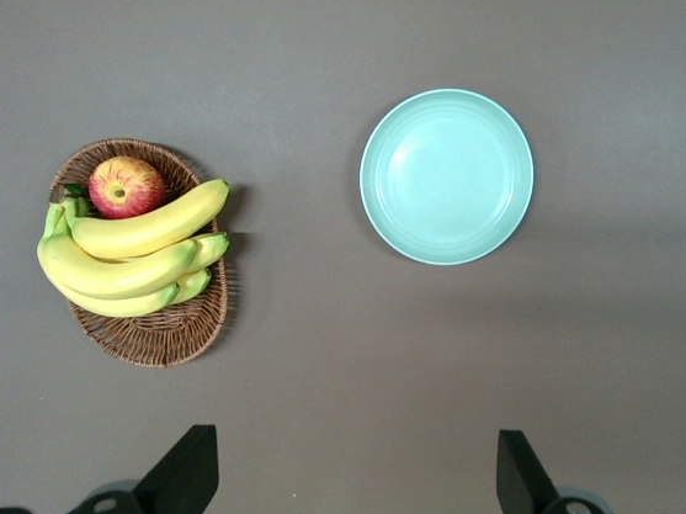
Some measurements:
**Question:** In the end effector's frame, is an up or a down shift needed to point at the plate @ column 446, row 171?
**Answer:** It's up.

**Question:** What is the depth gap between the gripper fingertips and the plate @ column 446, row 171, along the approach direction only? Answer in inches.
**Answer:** That'd be 16.2 inches.

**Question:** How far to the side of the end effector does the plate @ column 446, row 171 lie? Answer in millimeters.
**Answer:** Best guess: 78 millimeters right.

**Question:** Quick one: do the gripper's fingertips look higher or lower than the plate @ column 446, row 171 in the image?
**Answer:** In the image, the gripper's fingertips appear lower than the plate @ column 446, row 171.

